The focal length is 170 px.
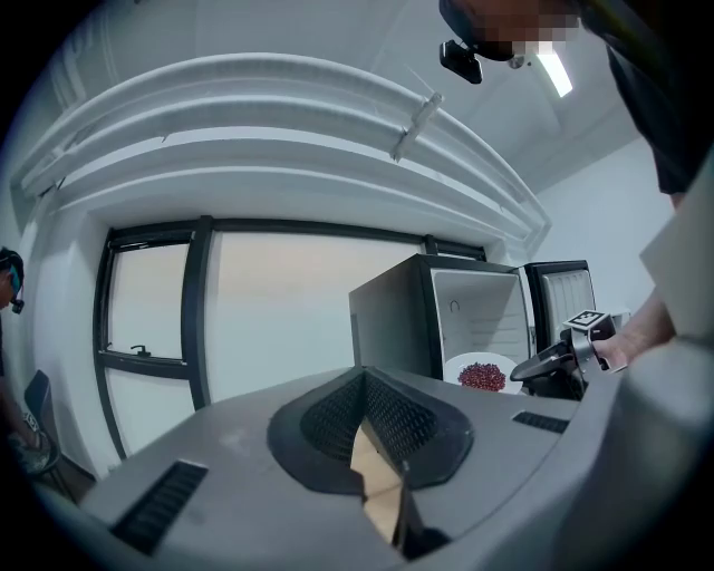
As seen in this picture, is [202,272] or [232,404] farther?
[202,272]

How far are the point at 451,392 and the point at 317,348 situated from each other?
0.948 m

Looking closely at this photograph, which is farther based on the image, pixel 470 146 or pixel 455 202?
pixel 455 202

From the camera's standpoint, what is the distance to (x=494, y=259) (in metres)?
1.603

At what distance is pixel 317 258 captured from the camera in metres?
1.053

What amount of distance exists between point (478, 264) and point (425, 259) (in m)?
0.147

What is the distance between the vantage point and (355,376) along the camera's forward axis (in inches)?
3.83

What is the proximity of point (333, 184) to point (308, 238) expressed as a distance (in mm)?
375

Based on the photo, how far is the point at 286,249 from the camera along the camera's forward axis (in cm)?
99.8

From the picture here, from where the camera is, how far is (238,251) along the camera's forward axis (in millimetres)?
895

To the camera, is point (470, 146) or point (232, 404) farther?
point (470, 146)

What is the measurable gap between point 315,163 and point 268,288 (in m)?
0.770

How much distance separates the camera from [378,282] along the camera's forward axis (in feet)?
1.144

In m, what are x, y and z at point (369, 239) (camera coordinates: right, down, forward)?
(0.082, -0.344, 1.224)

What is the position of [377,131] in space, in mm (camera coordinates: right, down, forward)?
(93, -761, 654)

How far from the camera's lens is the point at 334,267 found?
3.533 feet

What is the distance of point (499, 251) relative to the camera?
1.552 metres

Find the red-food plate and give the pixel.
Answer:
(482, 376)
